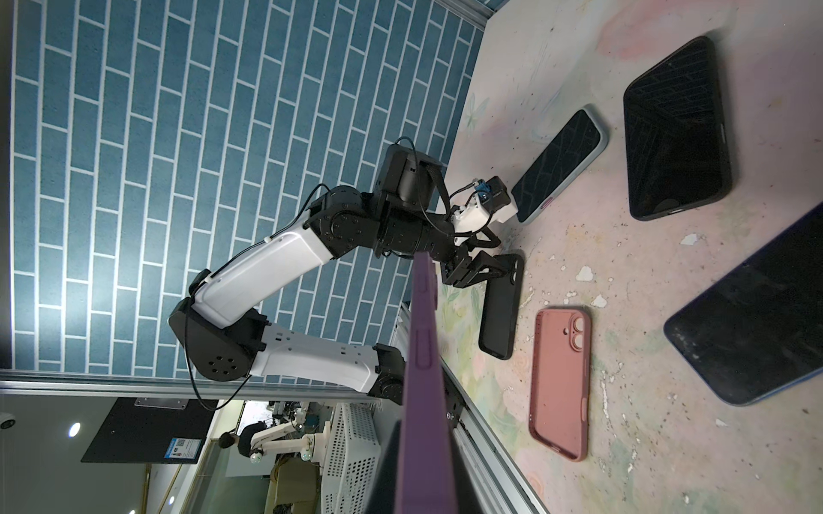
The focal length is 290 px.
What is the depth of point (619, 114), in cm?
33.7
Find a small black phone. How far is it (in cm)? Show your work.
Location: (678, 166)
Edge pixels: (664, 60), (682, 210)
Apparent span = √((682 − 664)² + (210 − 60)²) = 151 px
Real span ≈ 14.9 cm
Distance = focal length × real span ÷ apparent span = 290 × 14.9 ÷ 151 = 28.6 cm
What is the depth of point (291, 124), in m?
0.660
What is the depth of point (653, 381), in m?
0.260
